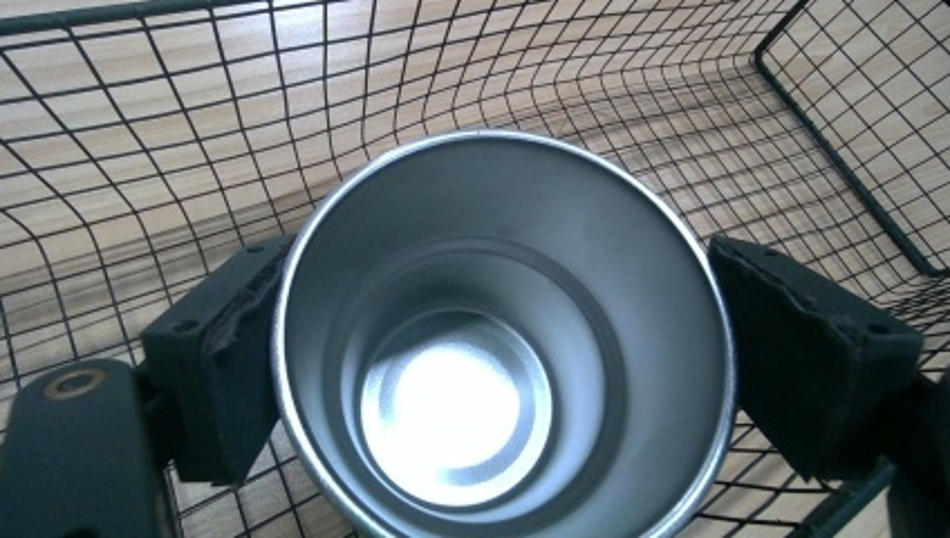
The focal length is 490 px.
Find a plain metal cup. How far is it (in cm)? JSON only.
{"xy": [505, 373], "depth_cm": 12.5}
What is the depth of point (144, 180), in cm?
16.4
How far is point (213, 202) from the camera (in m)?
0.167
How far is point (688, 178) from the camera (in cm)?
22.1
